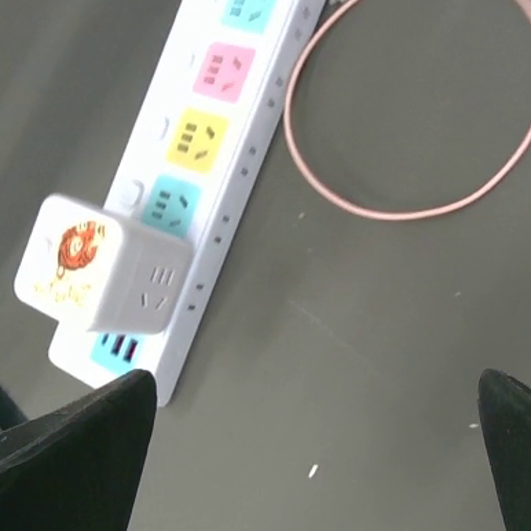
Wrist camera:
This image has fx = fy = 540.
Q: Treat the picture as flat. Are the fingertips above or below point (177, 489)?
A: The fingertips appear above point (177, 489) in the picture.
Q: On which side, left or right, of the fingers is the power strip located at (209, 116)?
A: Left, I think.
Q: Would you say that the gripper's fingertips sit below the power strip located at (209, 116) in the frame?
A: Yes.
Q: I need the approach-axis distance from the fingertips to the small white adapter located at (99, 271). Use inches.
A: About 4 in, forward only.
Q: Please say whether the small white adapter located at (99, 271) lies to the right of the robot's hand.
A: No.
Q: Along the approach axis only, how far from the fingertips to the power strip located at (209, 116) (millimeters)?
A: 199 mm ahead.
